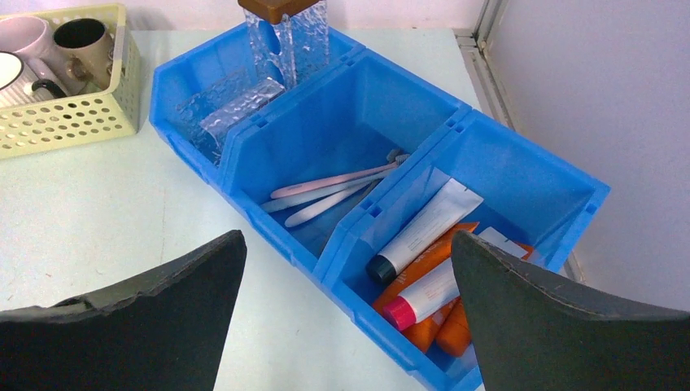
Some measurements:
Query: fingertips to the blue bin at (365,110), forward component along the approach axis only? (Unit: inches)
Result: 12.5 inches
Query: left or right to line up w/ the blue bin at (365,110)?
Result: right
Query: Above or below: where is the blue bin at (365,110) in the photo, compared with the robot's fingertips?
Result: above
